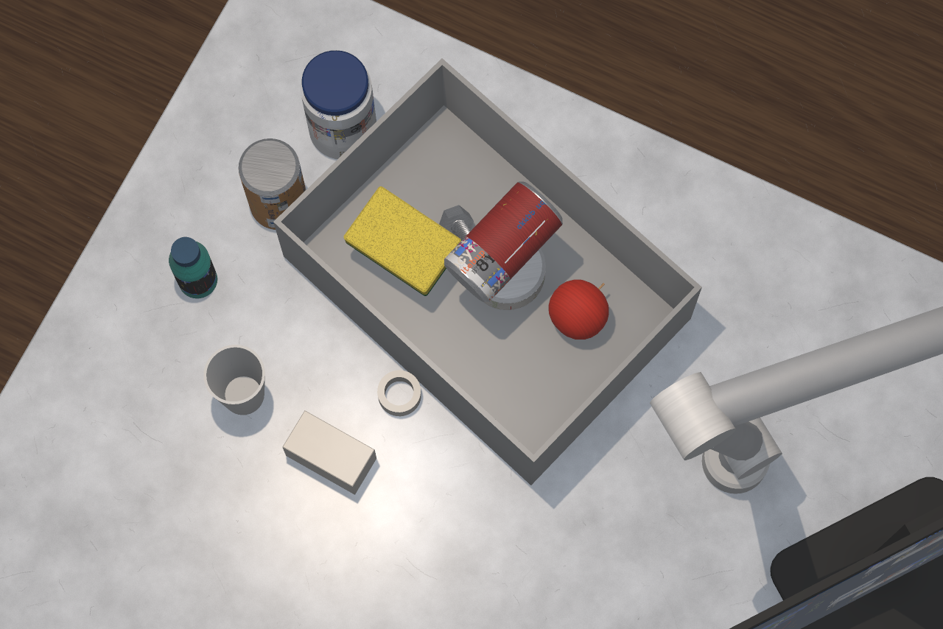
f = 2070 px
Tell me the distance between the box near (x=329, y=452) and the spot at pixel (x=642, y=346). [meters] Round it.
0.4 metres

camera to the spot at pixel (x=378, y=248) distance pls
[meters] Round it.
2.3 metres

what depth is the jar near (x=337, y=101) at
[meters] Round it.
2.2 metres

How far is the box near (x=329, y=452) from me, looking through this camera, in meters? Round it.
2.2 metres

